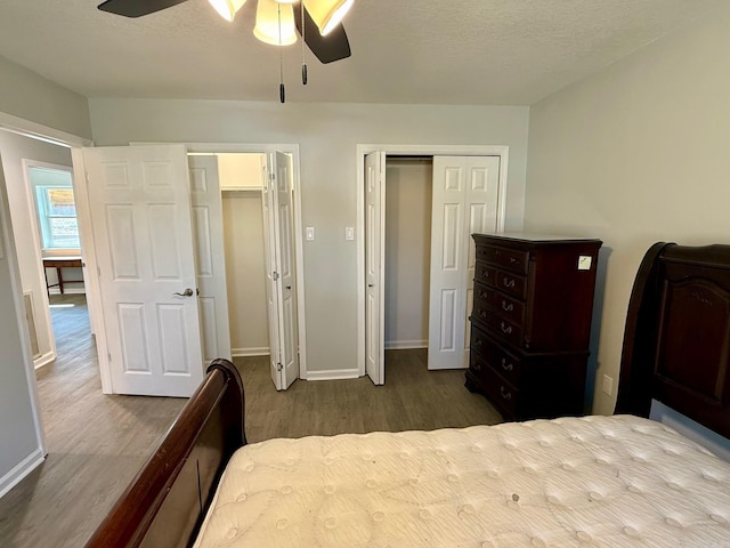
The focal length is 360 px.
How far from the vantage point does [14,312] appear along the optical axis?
7.09ft

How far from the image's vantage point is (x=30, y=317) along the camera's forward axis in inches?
144

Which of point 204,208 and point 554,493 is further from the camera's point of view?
point 204,208

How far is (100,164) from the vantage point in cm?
281

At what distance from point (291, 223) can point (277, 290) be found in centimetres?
61

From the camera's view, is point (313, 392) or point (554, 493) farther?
point (313, 392)

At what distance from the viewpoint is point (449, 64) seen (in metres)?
2.25

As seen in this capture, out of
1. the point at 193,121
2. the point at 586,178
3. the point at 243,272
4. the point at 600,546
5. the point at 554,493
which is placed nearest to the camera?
the point at 600,546

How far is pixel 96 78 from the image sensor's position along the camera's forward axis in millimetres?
2426

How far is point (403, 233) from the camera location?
4.04 m

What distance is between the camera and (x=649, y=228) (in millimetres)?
2018

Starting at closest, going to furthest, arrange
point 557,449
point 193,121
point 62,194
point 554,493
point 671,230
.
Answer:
point 554,493
point 557,449
point 671,230
point 193,121
point 62,194

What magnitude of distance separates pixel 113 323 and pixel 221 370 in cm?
215

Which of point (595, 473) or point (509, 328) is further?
point (509, 328)

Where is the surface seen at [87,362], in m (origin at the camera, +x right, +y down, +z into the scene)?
(-2.92, 0.93, 3.74)

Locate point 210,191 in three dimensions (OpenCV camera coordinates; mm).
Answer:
(-1359, -727, 3133)

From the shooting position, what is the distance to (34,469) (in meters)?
2.19

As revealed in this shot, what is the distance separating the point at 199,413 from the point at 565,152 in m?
2.93

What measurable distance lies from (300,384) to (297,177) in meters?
1.86

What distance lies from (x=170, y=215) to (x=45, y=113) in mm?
969

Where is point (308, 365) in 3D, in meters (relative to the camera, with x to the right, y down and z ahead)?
(-0.53, 0.86, 3.36)

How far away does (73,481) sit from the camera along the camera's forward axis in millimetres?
2104

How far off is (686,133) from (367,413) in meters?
2.61
